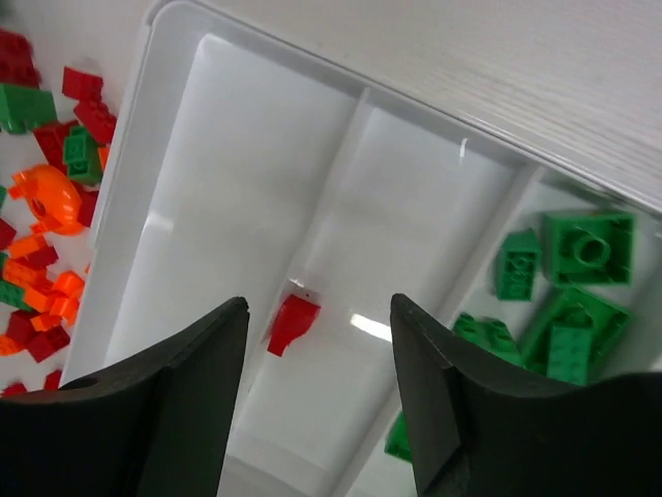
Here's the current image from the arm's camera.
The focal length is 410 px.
Scanning the photo from its right edge to its left, does the centre come before or after the green lego at (590,243)? After
Starting at the middle of the photo, does the path to the green lego at (590,243) head away from or towards the left border? Away from
